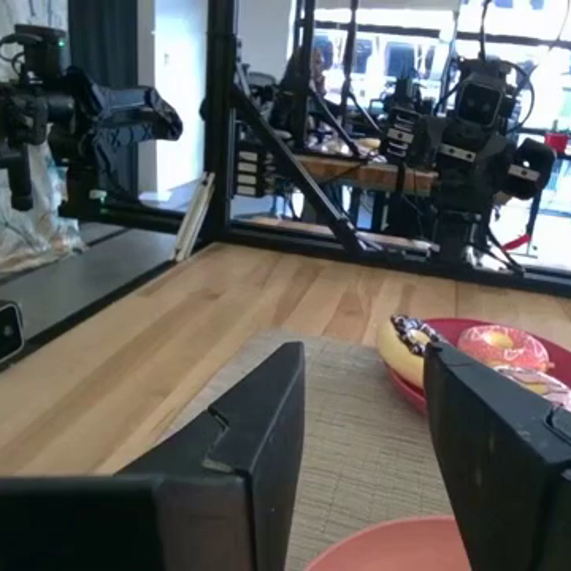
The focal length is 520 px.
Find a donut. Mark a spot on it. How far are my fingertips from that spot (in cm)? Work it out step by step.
Where the fingertips would meet: at (376, 373), depth ~ 10.9 cm
Donut: at (498, 346), depth ~ 48.0 cm
Forward = object depth - fingertip depth = 48.0 - 10.9 = 37.1 cm
Right of the fingertips ~ 15.1 cm
Down from the fingertips ~ 3.8 cm
Straight-line distance = sqrt(forward**2 + right**2 + down**2) = sqrt(37.1**2 + 15.1**2 + 3.8**2) = 40.2 cm
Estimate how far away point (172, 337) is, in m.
0.504
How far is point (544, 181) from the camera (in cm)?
54.7
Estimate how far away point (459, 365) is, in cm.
9.2
